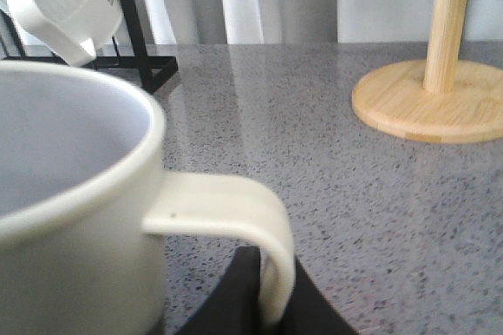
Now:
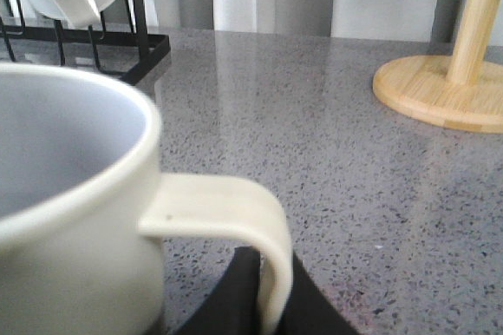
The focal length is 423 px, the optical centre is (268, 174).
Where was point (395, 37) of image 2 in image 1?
[399, 38]
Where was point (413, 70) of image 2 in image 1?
[393, 79]
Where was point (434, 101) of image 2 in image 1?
[398, 114]
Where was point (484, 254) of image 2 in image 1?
[386, 272]
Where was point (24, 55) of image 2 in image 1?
hidden
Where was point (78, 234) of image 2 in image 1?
moved
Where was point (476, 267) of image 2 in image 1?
[372, 285]
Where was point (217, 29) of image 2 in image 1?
[229, 41]
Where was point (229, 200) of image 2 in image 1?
moved
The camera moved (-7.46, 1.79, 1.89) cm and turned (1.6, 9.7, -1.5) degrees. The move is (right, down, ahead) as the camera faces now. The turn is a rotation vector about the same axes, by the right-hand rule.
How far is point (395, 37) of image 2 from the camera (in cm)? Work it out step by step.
In image 1: (399, 38)
Lens distortion: small
With the camera's turn undone = (399, 38) rotated by (-1.6, -9.7, 1.5) degrees = (326, 58)
Disparity in x = 326 − 395 = -69 px
Pixels from centre = 326 − 268 = 58 px
Depth = (focal length × move right − pixels from centre × move ahead) ÷ disparity = (423 × (-7.46) − 58 × 1.89) ÷ (-69) = (-3155.58 − 109.62) ÷ (-69) = -3265.2 ÷ (-69) = 47.3 cm
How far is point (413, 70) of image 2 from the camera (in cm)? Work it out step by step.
In image 1: (393, 79)
Lens distortion: small
With the camera's turn undone = (393, 79) rotated by (-1.6, -9.7, 1.5) degrees = (320, 97)
Disparity in x = 320 − 413 = -93 px
Pixels from centre = 320 − 268 = 52 px
Depth = (focal length × move right − pixels from centre × move ahead) ÷ disparity = (423 × (-7.46) − 52 × 1.89) ÷ (-93) = (-3155.58 − 98.28) ÷ (-93) = -3253.86 ÷ (-93) = 35.0 cm
